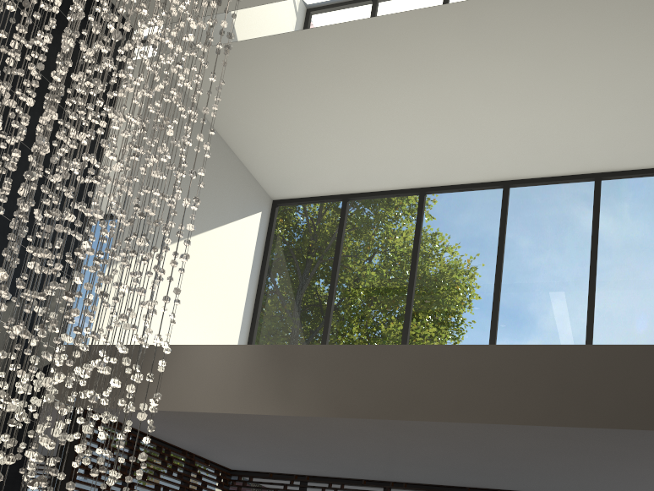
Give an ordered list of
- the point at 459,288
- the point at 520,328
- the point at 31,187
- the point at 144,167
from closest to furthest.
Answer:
the point at 31,187, the point at 144,167, the point at 520,328, the point at 459,288

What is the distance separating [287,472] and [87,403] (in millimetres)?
2289

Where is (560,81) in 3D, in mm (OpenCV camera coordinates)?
(1890, -1285, 6301)

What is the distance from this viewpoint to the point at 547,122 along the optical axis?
6.75 meters

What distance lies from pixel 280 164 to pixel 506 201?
2346 mm

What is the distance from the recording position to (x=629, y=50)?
5.90m

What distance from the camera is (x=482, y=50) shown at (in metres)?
6.14

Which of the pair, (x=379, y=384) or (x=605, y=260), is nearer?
(x=379, y=384)

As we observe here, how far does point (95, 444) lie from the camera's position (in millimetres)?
5543

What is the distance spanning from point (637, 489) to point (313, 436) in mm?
2529

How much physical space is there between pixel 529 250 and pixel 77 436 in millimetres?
4850

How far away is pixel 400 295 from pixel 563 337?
5.53 feet

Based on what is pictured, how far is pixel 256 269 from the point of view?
8.17 metres

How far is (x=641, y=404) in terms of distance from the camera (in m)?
3.91

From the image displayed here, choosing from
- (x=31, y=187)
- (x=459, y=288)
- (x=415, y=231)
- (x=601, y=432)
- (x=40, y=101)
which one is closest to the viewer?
(x=31, y=187)

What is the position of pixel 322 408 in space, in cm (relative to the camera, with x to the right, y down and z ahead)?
(-3, 104, 461)

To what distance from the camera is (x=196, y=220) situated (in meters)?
7.15

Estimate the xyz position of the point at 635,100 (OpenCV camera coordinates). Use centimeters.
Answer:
(254, -115, 636)

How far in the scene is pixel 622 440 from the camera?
13.4 ft

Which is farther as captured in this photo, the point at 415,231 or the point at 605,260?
the point at 415,231

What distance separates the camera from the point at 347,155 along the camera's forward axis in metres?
7.66

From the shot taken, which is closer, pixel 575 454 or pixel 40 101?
pixel 575 454

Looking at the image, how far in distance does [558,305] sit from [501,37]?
2377 millimetres
